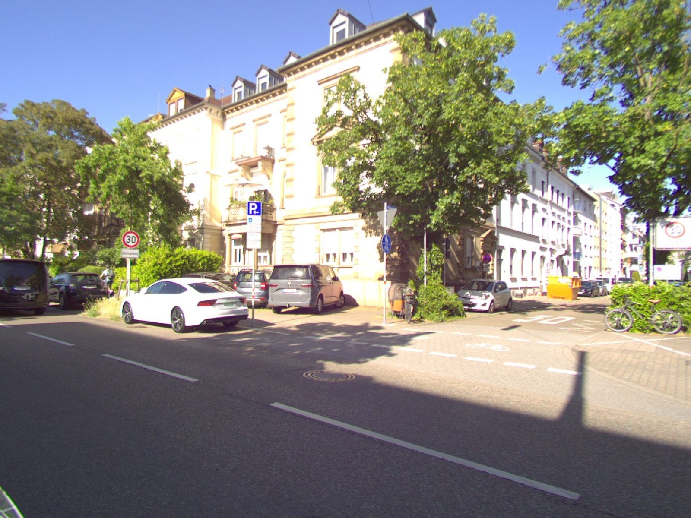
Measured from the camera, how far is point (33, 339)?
31.4 feet

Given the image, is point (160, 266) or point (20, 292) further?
point (160, 266)

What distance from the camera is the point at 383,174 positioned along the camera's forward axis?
14054 mm

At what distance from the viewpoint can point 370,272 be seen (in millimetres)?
20847

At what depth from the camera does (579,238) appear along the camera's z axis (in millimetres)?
51671

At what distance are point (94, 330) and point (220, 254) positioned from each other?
61.5 feet

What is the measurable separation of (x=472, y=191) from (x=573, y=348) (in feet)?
27.0

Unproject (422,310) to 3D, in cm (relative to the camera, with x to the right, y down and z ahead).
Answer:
(271, 177, 1563)

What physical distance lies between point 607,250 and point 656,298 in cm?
6634

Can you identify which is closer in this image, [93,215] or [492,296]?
[492,296]

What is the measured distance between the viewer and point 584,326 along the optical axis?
1616 cm

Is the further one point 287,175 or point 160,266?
point 287,175

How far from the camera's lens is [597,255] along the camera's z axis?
64.7 metres

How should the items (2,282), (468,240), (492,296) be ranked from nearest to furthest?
(2,282) < (492,296) < (468,240)

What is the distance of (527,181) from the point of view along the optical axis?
720 inches

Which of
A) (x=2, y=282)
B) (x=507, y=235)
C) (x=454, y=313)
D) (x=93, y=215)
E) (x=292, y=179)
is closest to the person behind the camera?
(x=2, y=282)

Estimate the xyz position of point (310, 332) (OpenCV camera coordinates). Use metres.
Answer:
(-1.01, 2.02, 12.24)

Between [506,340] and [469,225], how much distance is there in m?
6.39

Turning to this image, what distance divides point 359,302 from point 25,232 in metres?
21.1

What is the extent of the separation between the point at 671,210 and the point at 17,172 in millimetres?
34606

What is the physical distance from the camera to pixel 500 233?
31341 millimetres

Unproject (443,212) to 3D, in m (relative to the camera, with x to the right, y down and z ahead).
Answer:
(3.58, -1.67, 16.15)

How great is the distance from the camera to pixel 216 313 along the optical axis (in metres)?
10.9
